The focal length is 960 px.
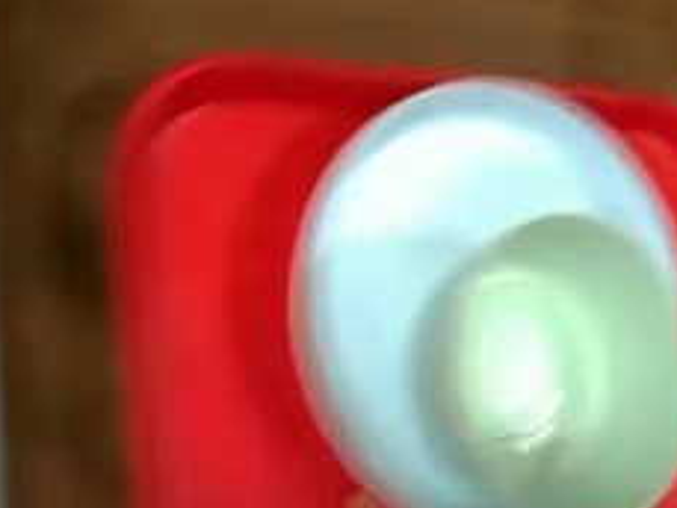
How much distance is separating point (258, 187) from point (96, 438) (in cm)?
10.7

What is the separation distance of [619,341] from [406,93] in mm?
138

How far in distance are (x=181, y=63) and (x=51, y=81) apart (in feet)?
0.154

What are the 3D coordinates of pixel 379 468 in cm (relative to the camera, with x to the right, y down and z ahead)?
(1.6, 8.0, 35.6)

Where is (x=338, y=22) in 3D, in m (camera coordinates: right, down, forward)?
(0.001, -0.093, 0.395)

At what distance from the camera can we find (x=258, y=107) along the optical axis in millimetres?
369

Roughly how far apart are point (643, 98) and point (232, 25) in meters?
0.190

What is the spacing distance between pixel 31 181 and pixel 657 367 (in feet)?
0.826

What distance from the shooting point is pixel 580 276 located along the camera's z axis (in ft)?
1.300

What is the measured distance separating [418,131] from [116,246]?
4.92 inches

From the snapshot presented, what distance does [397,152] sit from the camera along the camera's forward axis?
38.0 cm

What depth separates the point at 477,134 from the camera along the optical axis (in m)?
0.397

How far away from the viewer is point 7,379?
12.45 inches

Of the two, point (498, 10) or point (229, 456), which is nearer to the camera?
point (229, 456)

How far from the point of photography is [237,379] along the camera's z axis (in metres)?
0.346

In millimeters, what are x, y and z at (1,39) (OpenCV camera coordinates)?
(-111, -71, 338)

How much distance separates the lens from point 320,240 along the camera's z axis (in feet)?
1.169

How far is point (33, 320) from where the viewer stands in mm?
323

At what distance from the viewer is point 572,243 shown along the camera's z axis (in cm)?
37.9
